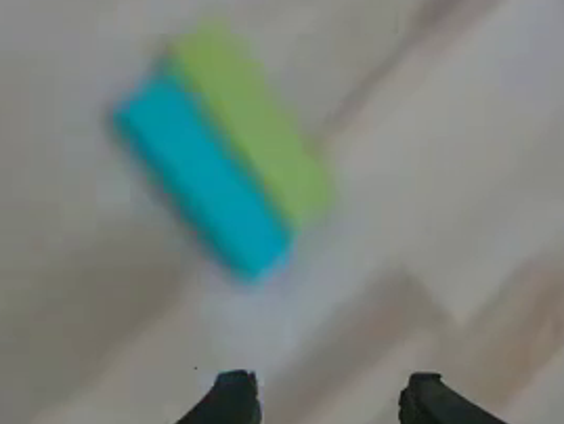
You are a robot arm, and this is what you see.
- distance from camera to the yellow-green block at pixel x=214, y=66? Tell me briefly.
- The estimated depth of the yellow-green block at pixel x=214, y=66 from the camera is 22.9 cm.
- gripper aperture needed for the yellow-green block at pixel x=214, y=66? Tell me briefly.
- To grasp the yellow-green block at pixel x=214, y=66, the gripper must open about 2.5 cm.
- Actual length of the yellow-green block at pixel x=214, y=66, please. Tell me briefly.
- The estimated length of the yellow-green block at pixel x=214, y=66 is 7.6 cm.
